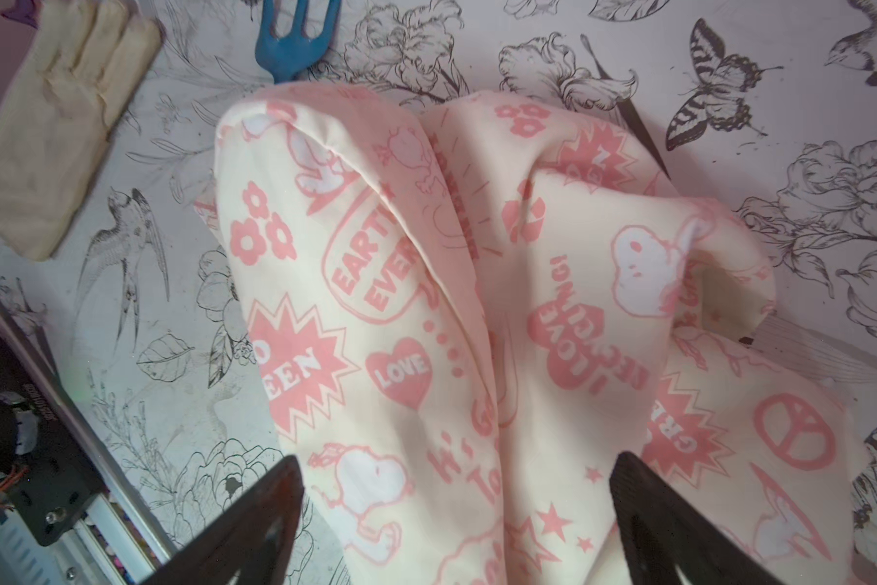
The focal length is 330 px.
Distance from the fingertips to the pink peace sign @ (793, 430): 17.1 cm.
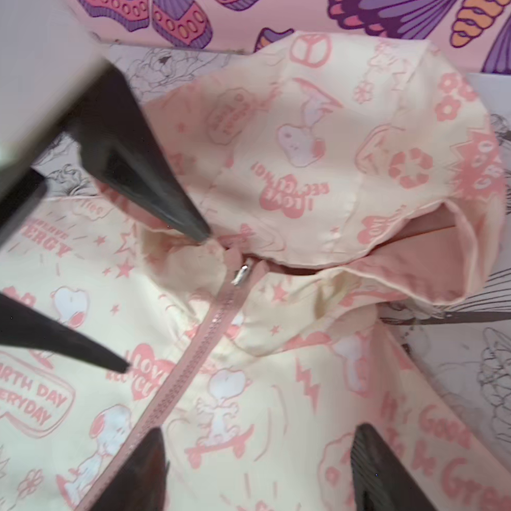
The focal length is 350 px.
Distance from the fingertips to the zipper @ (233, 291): 14.5 cm.
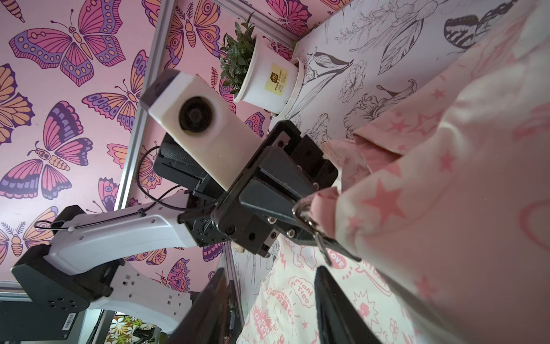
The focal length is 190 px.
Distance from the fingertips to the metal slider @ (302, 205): 3.9 cm.
